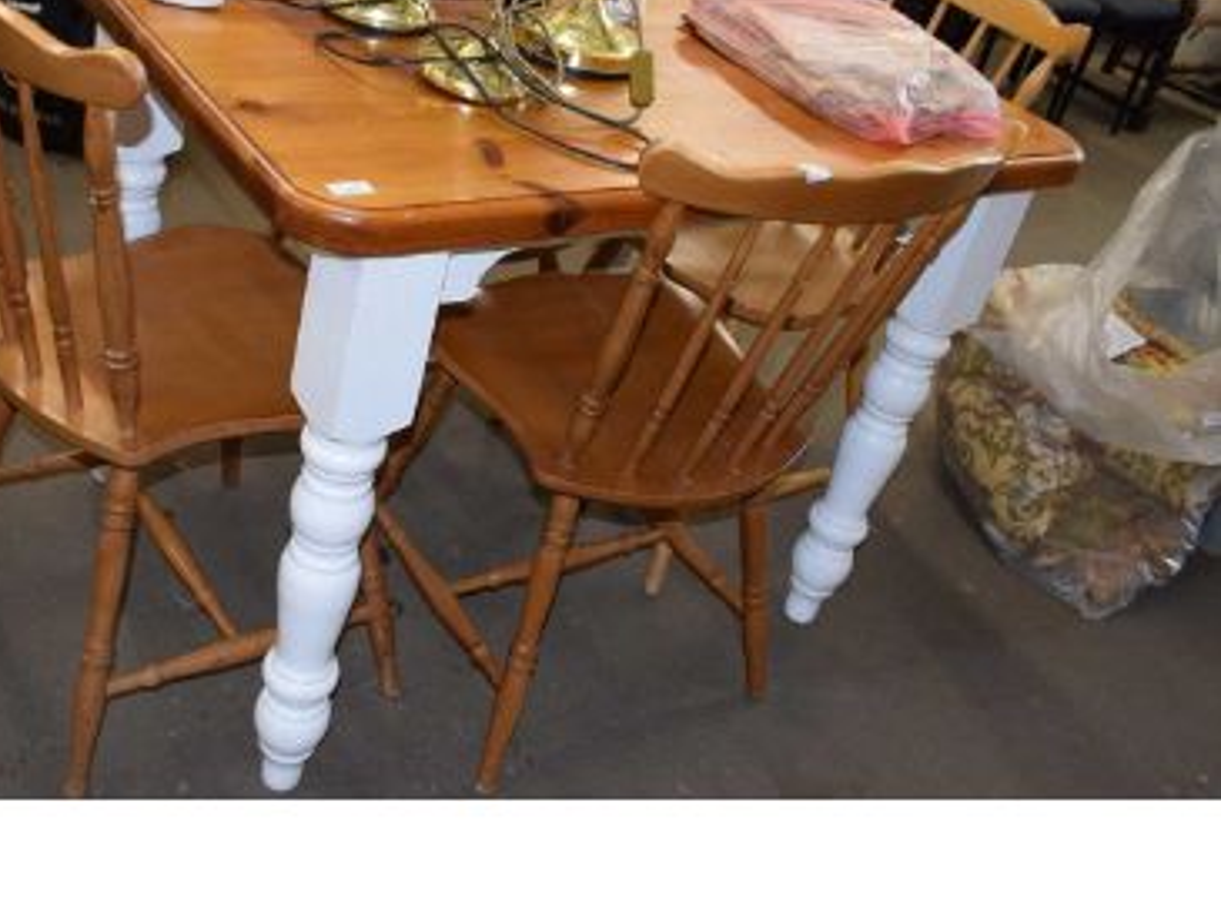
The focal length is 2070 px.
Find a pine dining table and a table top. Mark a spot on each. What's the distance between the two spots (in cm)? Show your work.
Pine dining table: at (456, 215), depth ≈ 188.4 cm
Table top: at (406, 125), depth ≈ 203.7 cm
Offset in the image plane ≈ 10.5 cm
Depth offset = 203.7 - 188.4 = 15.3 cm
Total distance = sqrt(offset in the image plane^2 + depth offset^2) = sqrt(10.5^2 + 15.3^2) = 18.6 cm
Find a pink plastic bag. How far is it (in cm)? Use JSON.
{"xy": [848, 61], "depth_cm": 221.7}
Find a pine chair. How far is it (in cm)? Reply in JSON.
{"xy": [102, 322], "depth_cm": 213.8}
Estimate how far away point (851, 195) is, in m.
1.901
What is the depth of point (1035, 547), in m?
2.847
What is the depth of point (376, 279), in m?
1.908
